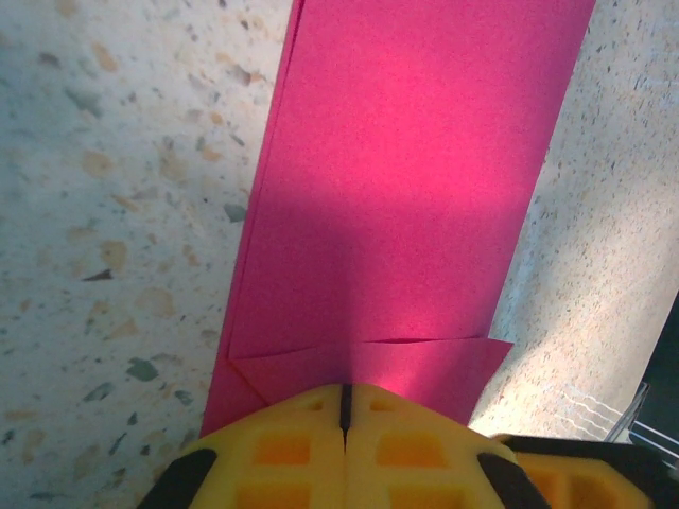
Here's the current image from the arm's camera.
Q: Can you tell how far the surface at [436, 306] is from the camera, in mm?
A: 109 mm.
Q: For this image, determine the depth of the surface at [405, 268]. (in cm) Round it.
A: 9 cm.
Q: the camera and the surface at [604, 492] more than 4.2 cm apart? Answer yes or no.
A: Yes.
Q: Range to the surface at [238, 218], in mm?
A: 62 mm.
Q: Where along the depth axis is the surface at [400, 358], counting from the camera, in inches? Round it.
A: 4 in.
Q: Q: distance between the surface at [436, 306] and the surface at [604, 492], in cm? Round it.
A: 6 cm.
